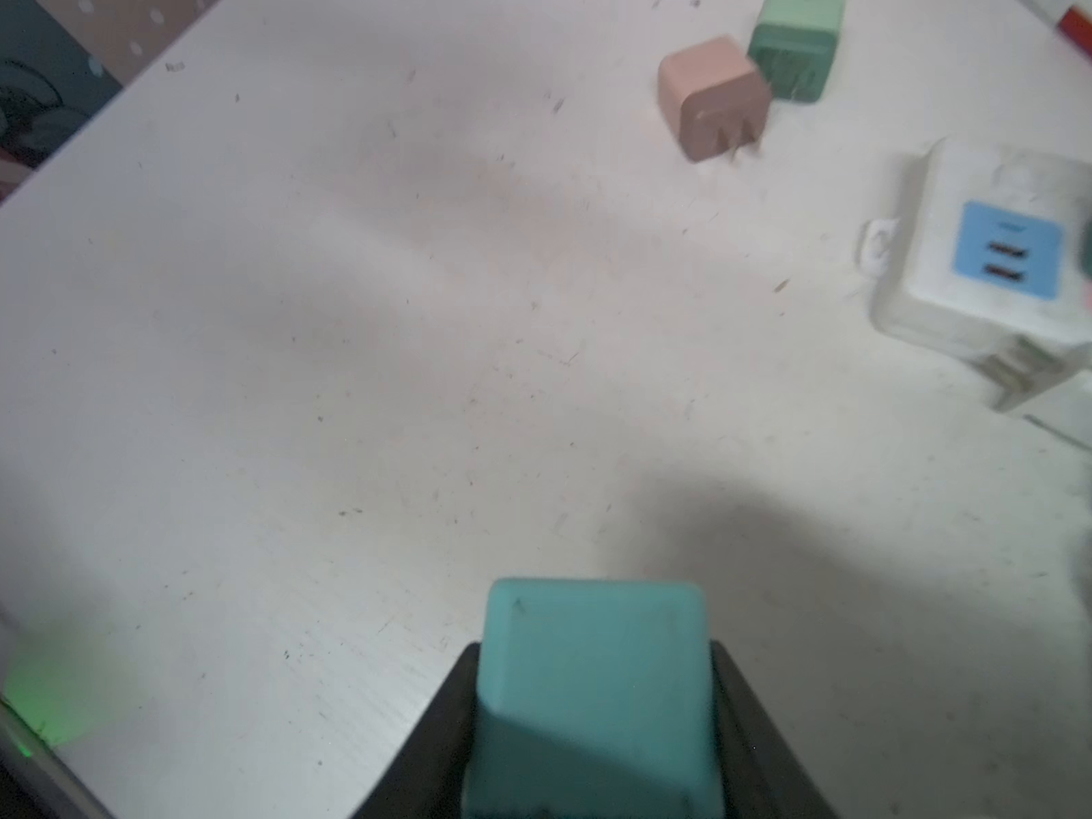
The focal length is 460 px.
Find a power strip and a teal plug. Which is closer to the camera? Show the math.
Power strip: pixel (981, 282), depth ≈ 16.5 cm
Teal plug: pixel (794, 38), depth ≈ 22.2 cm
Depths: 16.5 < 22.2
Answer: power strip
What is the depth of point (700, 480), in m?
0.180
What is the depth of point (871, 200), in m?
0.217
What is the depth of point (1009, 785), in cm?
14.0
